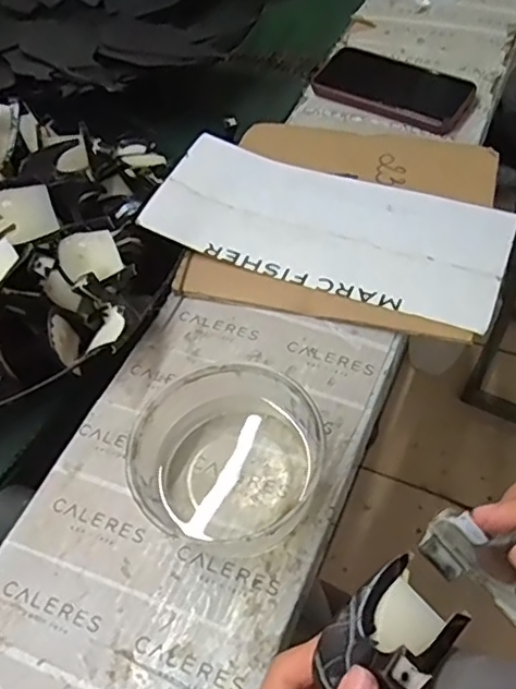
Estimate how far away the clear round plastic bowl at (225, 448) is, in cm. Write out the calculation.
Opposite edges: (126, 458), (325, 458)
True size across the view ≈ 12.9 cm
Apparent size = 325 − 126 = 199 px
Focal length ≈ 620 px
Distance = focal length × true size ÷ apparent size = 620 × 12.9 ÷ 199 = 40.2 cm
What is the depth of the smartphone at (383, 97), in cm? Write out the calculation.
Opposite edges: (321, 68), (469, 113)
True size across the view ≈ 15.9 cm
Apparent size = √((469 − 321)² + (113 − 68)²) = 155 px
Distance = focal length × true size ÷ apparent size = 620 × 15.9 ÷ 155 = 63.6 cm
